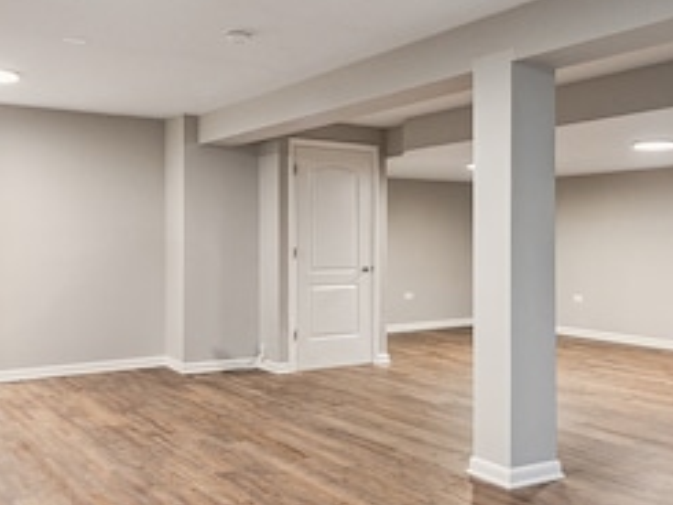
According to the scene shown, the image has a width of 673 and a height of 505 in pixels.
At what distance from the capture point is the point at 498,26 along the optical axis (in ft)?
13.1

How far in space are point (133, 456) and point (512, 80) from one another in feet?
9.74

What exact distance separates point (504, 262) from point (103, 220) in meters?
4.85

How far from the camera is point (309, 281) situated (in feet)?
25.8

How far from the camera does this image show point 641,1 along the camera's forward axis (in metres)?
3.20

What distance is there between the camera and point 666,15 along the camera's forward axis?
10.2 ft

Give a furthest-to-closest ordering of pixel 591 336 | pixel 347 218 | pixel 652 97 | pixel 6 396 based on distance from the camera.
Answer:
pixel 591 336 → pixel 347 218 → pixel 6 396 → pixel 652 97

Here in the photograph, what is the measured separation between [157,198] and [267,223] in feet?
3.51

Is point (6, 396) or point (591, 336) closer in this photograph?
point (6, 396)

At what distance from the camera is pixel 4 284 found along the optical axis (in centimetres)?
742

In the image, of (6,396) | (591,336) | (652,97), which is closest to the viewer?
(652,97)

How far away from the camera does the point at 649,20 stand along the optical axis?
3.18 meters

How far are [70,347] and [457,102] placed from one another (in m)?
4.10

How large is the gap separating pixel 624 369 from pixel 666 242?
2.11m

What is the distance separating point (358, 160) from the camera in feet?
26.5

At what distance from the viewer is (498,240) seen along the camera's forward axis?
13.3 feet

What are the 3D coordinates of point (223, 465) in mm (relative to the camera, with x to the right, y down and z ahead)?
(-585, 1150, 4618)

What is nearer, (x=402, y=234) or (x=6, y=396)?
(x=6, y=396)

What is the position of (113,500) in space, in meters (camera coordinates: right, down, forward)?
(-1.02, 1.16, 4.07)

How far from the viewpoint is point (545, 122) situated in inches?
161

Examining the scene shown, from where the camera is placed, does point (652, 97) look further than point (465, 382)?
No

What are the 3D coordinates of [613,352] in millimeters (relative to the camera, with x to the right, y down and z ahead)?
(3032, 1084, 8613)

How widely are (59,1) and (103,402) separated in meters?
3.35
